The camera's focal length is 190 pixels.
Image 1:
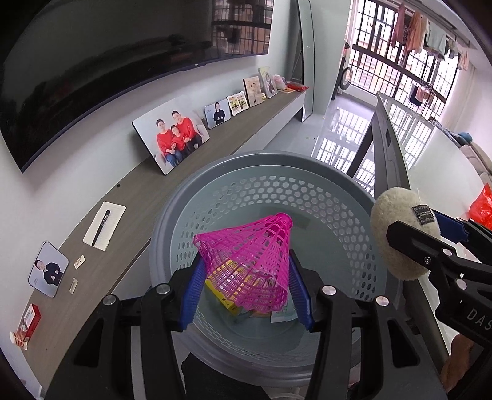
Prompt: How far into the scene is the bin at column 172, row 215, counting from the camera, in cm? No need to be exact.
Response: 17

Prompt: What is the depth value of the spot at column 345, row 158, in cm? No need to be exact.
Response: 150

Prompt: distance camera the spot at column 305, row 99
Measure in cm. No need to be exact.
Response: 170

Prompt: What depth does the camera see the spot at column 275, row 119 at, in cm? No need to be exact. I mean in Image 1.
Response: 108

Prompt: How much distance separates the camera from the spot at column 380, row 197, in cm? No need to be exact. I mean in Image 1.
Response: 12

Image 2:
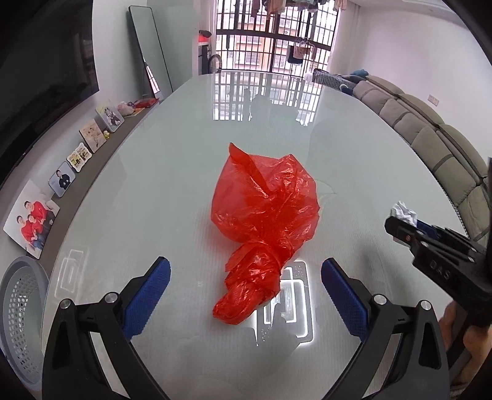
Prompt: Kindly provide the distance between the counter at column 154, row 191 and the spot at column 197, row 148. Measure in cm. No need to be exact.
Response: 11

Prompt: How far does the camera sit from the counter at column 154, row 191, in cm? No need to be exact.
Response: 23

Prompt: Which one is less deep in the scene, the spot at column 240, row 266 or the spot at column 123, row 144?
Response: spot at column 240, row 266

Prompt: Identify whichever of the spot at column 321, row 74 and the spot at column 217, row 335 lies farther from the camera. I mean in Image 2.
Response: spot at column 321, row 74

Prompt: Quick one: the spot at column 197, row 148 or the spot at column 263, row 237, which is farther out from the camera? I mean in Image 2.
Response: spot at column 197, row 148

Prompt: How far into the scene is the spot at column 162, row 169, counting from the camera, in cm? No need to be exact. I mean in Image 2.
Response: 26

